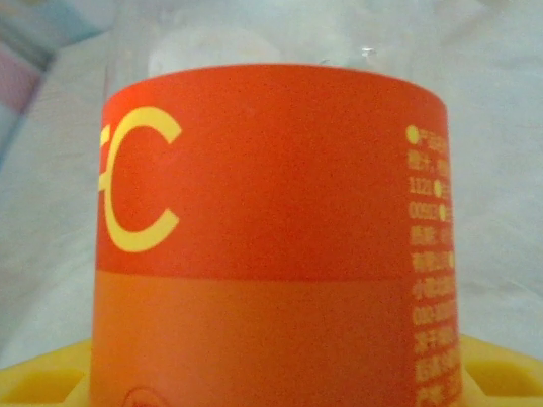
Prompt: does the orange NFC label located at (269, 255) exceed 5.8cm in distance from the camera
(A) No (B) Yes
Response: (A)

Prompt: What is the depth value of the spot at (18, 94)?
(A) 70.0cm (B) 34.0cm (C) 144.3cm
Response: (A)

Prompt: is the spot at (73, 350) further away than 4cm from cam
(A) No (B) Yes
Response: (B)

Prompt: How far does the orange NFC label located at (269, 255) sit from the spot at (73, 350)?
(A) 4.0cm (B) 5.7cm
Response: (B)

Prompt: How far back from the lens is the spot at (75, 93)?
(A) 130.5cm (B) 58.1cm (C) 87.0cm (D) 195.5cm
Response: (B)

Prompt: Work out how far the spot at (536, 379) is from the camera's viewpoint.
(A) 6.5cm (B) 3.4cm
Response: (A)

